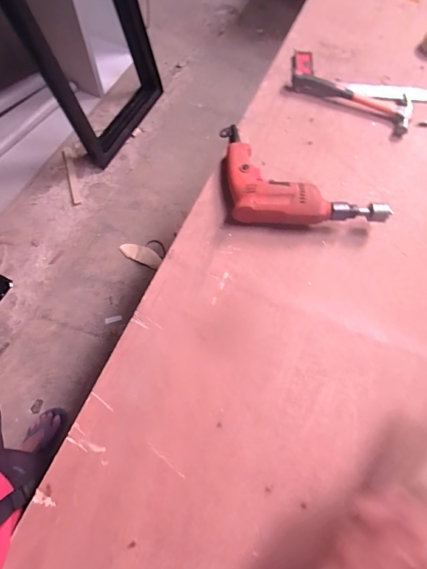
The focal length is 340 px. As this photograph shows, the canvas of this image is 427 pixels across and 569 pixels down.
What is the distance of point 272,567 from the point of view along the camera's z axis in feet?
1.413

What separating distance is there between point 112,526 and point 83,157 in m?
1.685

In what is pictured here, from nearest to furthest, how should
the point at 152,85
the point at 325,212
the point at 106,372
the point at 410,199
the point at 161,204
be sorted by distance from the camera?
the point at 106,372 → the point at 325,212 → the point at 410,199 → the point at 161,204 → the point at 152,85

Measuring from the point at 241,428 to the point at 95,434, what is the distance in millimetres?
210

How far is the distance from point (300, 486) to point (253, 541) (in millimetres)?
91

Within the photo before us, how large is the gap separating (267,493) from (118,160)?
5.460 feet

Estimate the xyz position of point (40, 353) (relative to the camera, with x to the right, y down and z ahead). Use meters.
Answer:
(-0.693, 0.277, 1.364)

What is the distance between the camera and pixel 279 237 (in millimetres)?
617

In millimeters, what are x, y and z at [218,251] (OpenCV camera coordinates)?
(8, -59, 605)

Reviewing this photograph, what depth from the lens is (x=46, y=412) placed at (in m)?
1.244

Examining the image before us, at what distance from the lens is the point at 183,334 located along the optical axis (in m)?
0.554

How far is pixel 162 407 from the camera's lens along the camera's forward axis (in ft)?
1.665

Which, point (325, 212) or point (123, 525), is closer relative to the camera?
point (123, 525)

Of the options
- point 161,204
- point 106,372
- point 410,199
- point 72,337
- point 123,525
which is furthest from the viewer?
point 161,204

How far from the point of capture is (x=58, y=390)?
4.281 feet

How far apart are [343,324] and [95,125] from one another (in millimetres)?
1710

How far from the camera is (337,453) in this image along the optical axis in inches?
18.94

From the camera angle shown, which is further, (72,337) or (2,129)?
(2,129)

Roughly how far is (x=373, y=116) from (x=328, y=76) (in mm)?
150

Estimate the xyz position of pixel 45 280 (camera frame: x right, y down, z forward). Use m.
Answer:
(-0.735, -0.017, 1.487)

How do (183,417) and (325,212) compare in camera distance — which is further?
(325,212)

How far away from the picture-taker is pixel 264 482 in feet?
1.545

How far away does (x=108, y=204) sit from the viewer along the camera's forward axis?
1.644 m
